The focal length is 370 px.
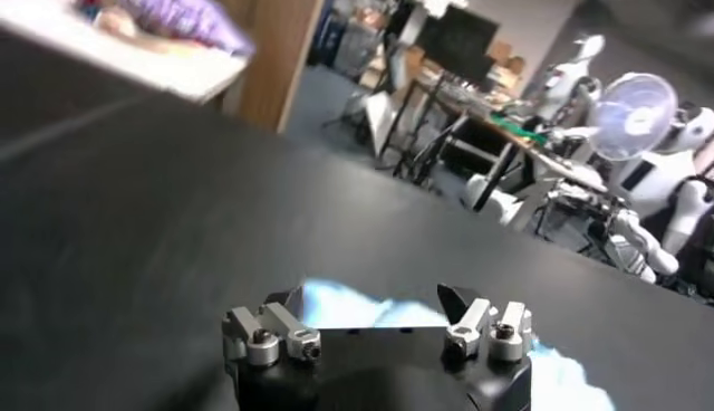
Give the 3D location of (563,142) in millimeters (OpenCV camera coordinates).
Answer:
(1430, -447, 2528)

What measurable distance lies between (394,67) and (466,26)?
1.62m

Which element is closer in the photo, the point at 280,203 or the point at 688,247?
the point at 280,203

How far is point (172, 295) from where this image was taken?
247 mm

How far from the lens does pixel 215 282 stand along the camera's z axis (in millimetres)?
272

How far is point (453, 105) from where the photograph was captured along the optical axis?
220.6 centimetres

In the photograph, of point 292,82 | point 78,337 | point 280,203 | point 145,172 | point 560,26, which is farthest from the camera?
point 560,26

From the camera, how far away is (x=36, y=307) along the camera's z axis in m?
0.20

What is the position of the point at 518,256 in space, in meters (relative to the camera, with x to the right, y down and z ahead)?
(0.243, 0.075, 0.554)

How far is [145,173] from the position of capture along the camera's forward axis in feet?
1.13

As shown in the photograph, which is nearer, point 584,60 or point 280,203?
point 280,203

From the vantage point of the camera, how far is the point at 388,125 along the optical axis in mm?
3360

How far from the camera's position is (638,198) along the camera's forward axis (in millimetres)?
1753

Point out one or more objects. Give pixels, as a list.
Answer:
- blue cloth (347, 307)

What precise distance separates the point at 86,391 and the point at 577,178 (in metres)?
1.73

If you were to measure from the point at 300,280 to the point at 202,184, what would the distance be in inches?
5.90

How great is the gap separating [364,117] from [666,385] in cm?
330.7

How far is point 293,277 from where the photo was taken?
1.028 feet
